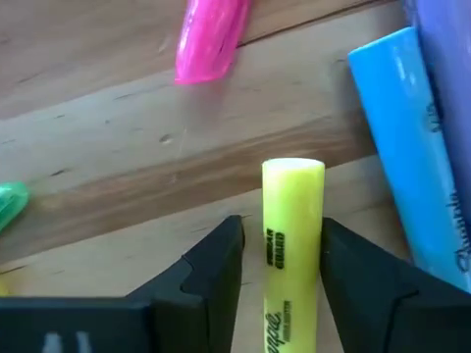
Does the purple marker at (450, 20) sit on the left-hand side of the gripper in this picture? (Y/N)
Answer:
N
